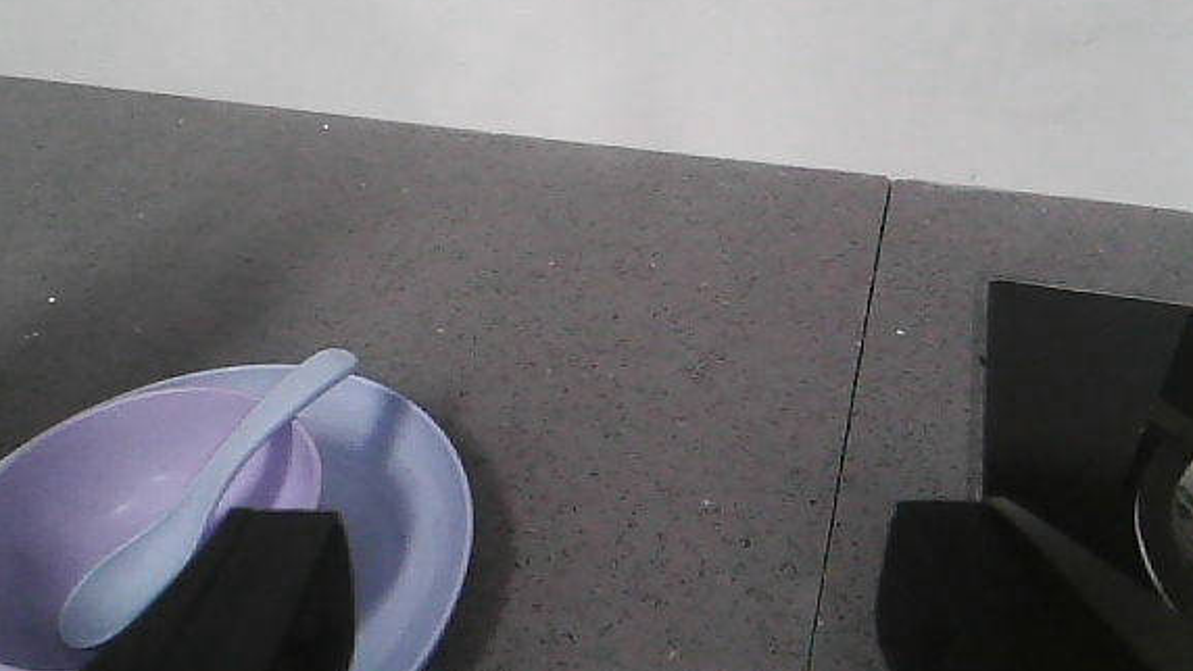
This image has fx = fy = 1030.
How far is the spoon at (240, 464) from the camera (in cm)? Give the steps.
True size ≈ 15.4 cm
Edge pixels: (64, 641), (350, 355)
Apparent size = √((350 − 64)² + (641 − 355)²) = 404 px
Distance = focal length × true size ÷ apparent size = 1030 × 15.4 ÷ 404 = 39.3 cm
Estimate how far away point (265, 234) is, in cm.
64.1
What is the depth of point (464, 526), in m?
0.412
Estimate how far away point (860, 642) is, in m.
0.398
